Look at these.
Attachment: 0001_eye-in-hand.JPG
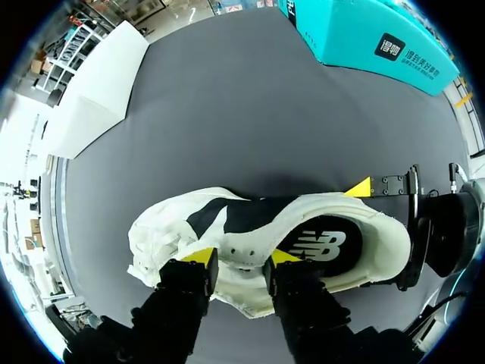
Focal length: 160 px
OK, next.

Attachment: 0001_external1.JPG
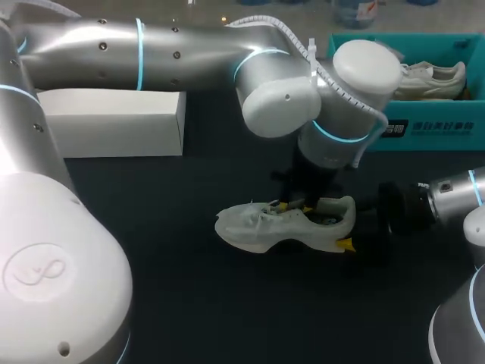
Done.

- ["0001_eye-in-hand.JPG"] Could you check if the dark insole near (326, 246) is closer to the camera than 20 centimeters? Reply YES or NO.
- YES
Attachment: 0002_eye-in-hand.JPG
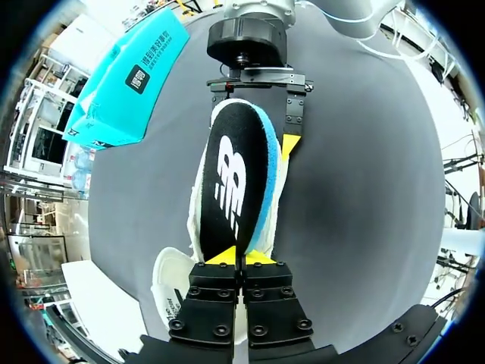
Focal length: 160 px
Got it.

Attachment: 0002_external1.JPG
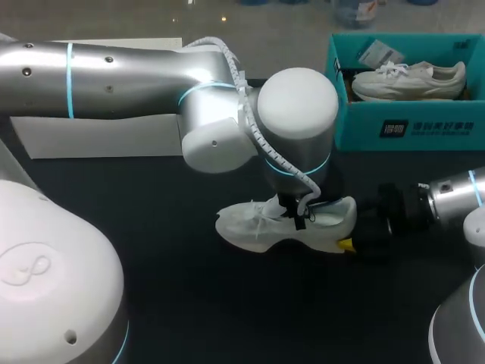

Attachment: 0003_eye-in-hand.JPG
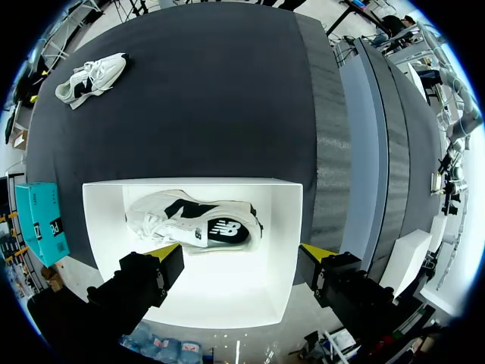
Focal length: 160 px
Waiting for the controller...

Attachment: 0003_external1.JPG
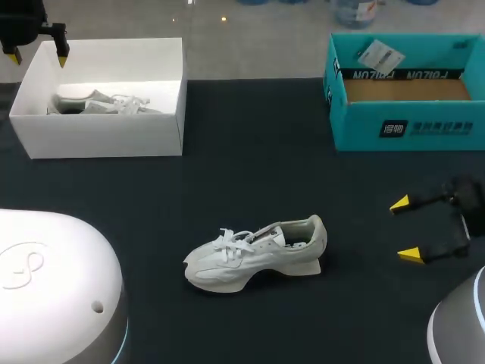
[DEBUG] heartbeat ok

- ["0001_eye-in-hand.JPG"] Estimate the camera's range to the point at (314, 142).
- 18.1 centimeters
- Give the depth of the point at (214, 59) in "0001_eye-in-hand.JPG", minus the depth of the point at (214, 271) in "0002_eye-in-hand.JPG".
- 14.3 centimeters
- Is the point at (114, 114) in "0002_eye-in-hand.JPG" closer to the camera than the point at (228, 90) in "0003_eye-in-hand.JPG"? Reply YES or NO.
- YES
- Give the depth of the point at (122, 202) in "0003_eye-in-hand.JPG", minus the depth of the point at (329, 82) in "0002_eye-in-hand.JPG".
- 11.0 centimeters
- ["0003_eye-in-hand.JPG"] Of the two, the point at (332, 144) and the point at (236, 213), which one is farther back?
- the point at (332, 144)
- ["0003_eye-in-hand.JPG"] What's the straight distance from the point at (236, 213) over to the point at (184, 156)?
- 16.9 centimeters
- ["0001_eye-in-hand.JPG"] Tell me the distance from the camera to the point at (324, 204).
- 10.5 centimeters
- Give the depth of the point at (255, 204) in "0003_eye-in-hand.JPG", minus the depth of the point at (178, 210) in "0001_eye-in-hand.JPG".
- 20.2 centimeters
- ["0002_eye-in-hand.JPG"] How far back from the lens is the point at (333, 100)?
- 20.5 centimeters
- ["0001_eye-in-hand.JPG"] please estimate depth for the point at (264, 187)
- 19.0 centimeters
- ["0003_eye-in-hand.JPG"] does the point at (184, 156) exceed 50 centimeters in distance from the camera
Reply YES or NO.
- NO
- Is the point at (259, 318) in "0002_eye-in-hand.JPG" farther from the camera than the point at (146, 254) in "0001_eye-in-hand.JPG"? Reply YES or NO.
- NO
